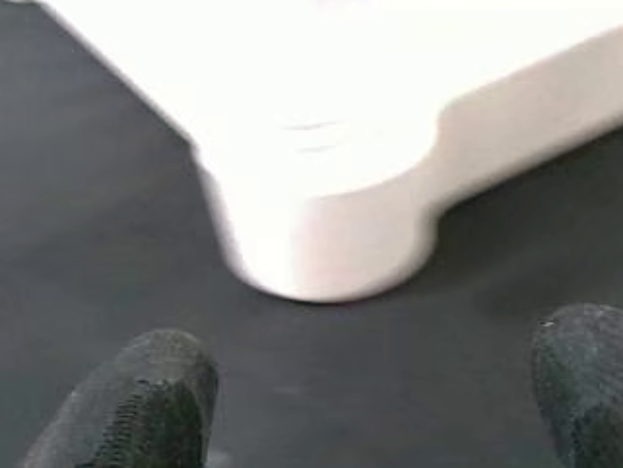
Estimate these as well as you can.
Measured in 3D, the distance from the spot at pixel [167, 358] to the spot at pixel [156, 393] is 8mm.
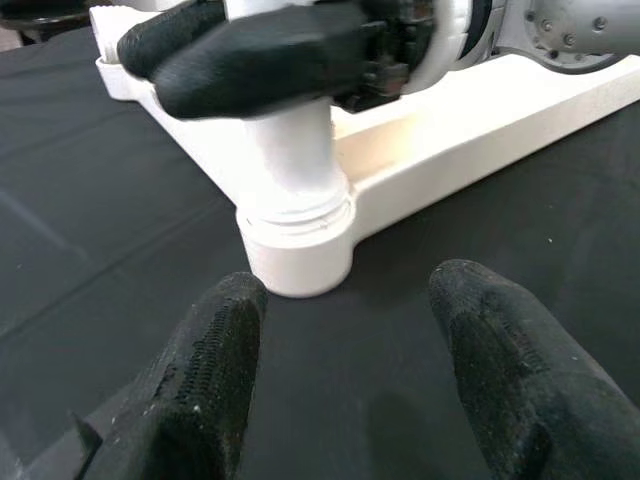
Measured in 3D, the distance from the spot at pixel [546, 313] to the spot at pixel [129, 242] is 219mm.
